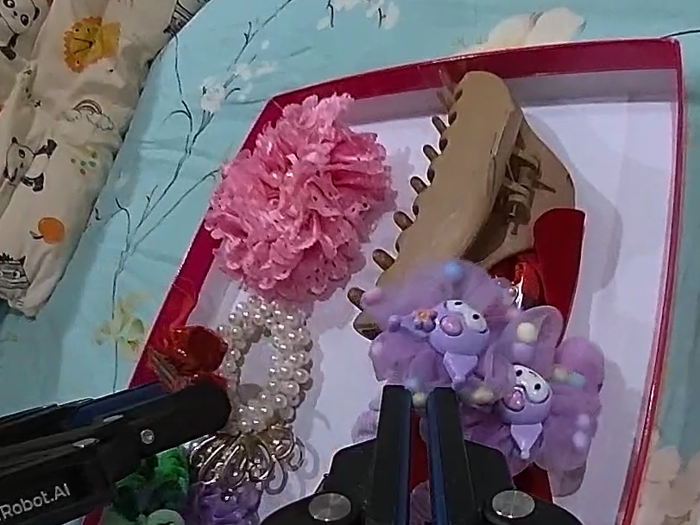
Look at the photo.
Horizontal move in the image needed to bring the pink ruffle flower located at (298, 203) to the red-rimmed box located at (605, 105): right.
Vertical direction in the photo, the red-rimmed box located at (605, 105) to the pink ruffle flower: down.
